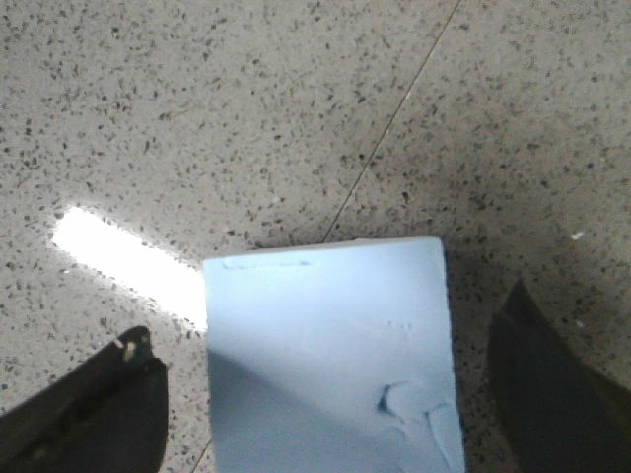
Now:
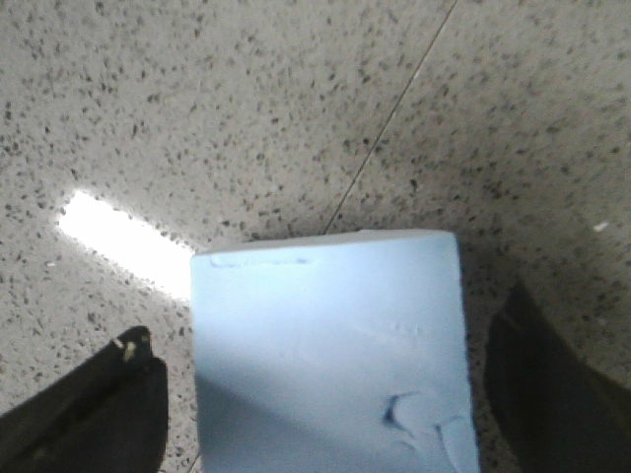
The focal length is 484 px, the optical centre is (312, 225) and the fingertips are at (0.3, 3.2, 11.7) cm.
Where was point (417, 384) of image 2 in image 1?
[407, 375]
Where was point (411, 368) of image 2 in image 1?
[402, 360]
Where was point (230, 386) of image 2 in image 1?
[238, 377]
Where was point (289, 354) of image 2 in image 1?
[292, 347]
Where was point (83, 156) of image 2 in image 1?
[98, 170]
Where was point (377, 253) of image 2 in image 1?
[372, 257]
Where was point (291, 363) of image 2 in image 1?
[294, 355]
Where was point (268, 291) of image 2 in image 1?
[274, 290]
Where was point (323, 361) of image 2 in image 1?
[323, 353]
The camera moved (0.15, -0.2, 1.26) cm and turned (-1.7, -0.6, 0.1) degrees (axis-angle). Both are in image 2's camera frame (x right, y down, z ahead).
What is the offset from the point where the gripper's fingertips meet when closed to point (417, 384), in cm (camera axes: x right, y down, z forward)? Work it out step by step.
In image 1: (407, 375)
Lens distortion: small
Corrected for the turn = (407, 375) rotated by (1.7, 0.6, -0.1) degrees = (412, 360)
Parallax in y = 360 - 384 = -24 px
Pixels from centre = 360 - 225 = 135 px
Depth = (focal length * move down - pixels from centre * move ahead) / parallax = (484 * (-0.2) - 135 * 1.26) / (-24) = (-96.8 - 170.1) / (-24) = -266.9 / (-24) = 11.1 cm
Right of the camera = (x - centre x) * depth / focal length = (417 - 312) * 11.1 / 484 = 2.4 cm
Down from the camera = (y - centre y) * depth / focal length = (384 - 225) * 11.1 / 484 = 3.6 cm
Offset = (right, down, depth) - fingertips = (2.4, 3.6, 11.1) - (0.3, 3.2, 11.7) = (2.1, 0.4, -0.6) cm
Would the fingertips close on that exact spot? maybe
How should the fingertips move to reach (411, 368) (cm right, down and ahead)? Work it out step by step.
In image 1: (402, 360)
Lens distortion: small
Corrected for the turn = (402, 360) rotated by (1.7, 0.6, -0.1) degrees = (407, 345)
Parallax in y = 345 - 368 = -23 px
Pixels from centre = 345 - 225 = 120 px
Depth = (focal length * move down - pixels from centre * move ahead) / parallax = (484 * (-0.2) - 120 * 1.26) / (-23) = (-96.8 - 151.2) / (-23) = -248 / (-23) = 10.8 cm
Right of the camera = (x - centre x) * depth / focal length = (411 - 312) * 10.8 / 484 = 2.2 cm
Down from the camera = (y - centre y) * depth / focal length = (368 - 225) * 10.8 / 484 = 3.2 cm
Offset = (right, down, depth) - fingertips = (2.2, 3.2, 10.8) - (0.3, 3.2, 11.7) = (1.9, 0.0, -0.9) cm
Would the fingertips close on that exact spot? yes
